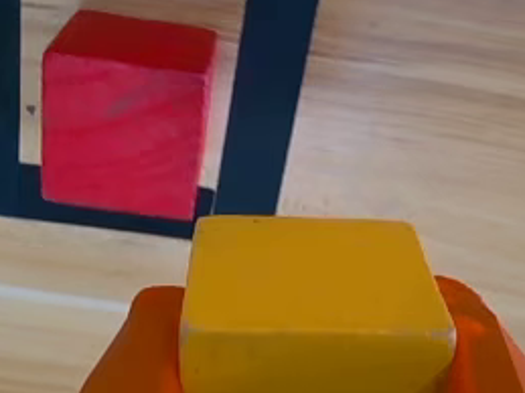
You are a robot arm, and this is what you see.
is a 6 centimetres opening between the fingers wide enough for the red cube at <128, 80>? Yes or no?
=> yes
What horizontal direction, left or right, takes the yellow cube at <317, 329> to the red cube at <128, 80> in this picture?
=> left
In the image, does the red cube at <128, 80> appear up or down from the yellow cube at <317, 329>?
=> up
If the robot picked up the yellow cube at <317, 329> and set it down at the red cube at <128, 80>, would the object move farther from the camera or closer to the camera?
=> farther
